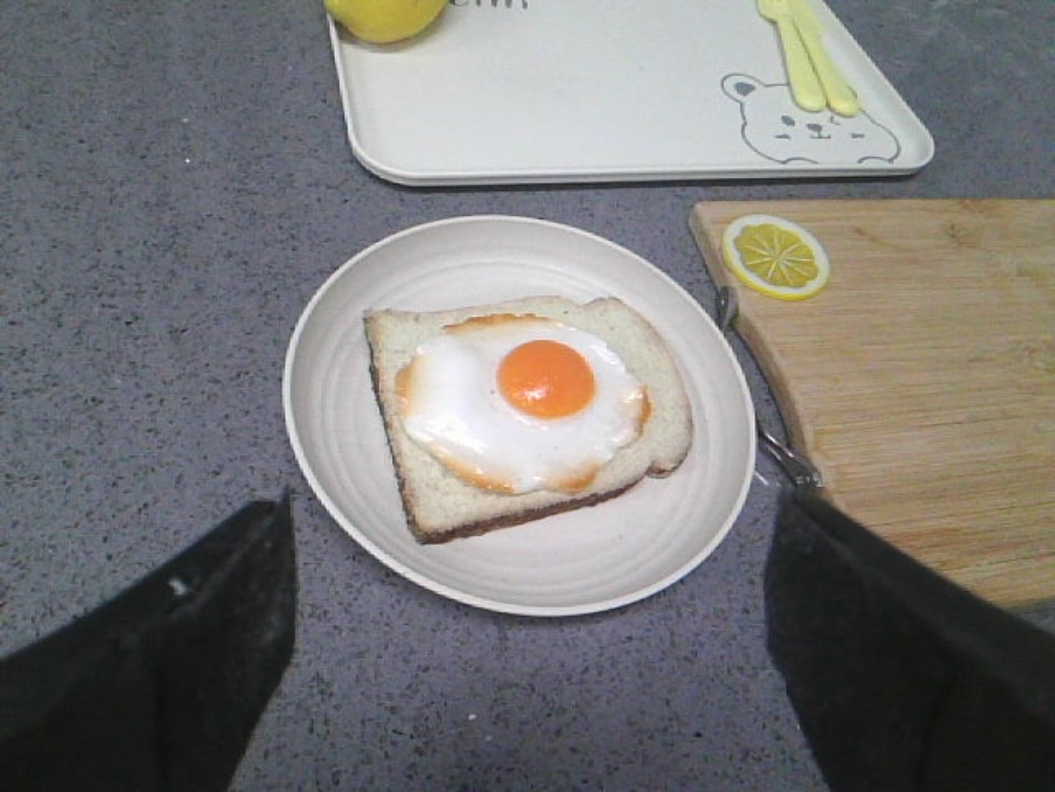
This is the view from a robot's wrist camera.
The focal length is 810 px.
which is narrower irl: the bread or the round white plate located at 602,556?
the bread
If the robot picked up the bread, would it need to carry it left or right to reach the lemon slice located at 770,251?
right
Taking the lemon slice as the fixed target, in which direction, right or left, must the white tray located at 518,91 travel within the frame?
right
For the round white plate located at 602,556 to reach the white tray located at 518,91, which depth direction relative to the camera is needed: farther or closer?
farther
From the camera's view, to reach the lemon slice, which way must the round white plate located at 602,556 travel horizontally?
right
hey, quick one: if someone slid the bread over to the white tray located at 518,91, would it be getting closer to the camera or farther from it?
farther
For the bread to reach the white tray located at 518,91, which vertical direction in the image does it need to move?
up
